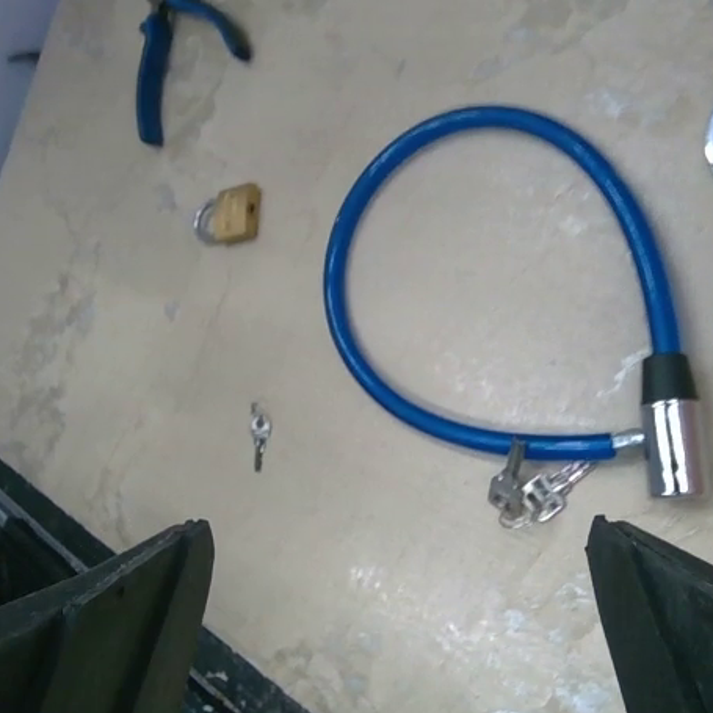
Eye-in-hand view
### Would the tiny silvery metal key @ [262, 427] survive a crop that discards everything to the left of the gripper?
No.

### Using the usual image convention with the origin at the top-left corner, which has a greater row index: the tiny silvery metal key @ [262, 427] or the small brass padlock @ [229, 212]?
The tiny silvery metal key.

